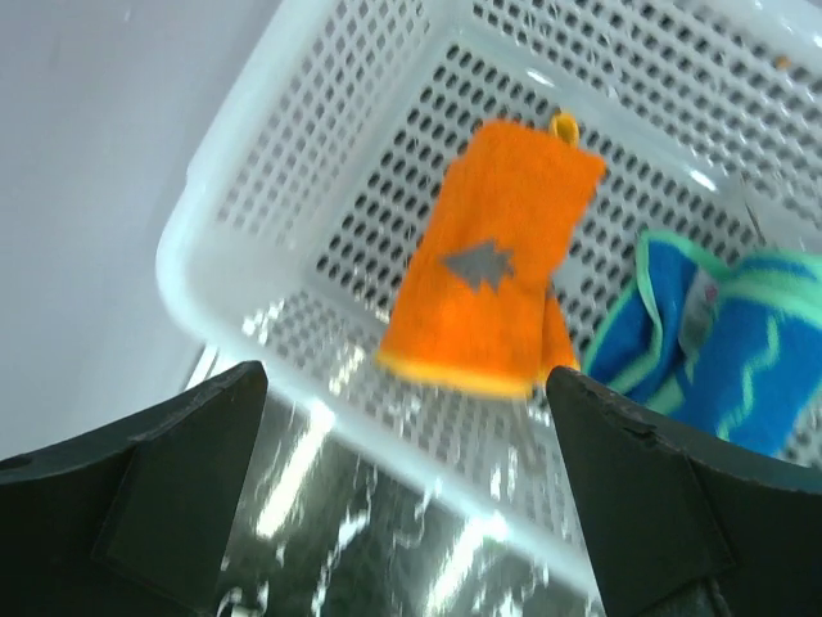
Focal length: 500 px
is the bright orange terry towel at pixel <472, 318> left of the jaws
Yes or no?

No

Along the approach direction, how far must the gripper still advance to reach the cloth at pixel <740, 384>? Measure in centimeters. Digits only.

5.0

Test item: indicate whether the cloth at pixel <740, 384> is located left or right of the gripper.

right

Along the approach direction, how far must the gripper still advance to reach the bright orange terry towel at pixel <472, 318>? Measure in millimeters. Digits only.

82

